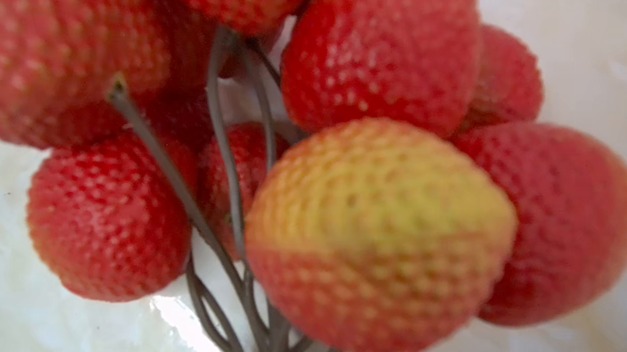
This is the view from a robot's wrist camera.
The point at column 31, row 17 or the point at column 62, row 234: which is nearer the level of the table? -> The point at column 62, row 234.
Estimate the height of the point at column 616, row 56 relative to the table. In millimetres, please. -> 0 millimeters.
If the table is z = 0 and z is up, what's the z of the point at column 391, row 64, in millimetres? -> 65 millimeters.
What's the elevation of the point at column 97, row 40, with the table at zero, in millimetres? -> 78 millimeters.
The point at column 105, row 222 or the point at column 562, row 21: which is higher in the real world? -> The point at column 105, row 222.
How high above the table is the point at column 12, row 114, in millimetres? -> 79 millimeters.
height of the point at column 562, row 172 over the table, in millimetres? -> 57 millimeters.
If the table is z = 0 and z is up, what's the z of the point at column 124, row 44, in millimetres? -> 74 millimeters.
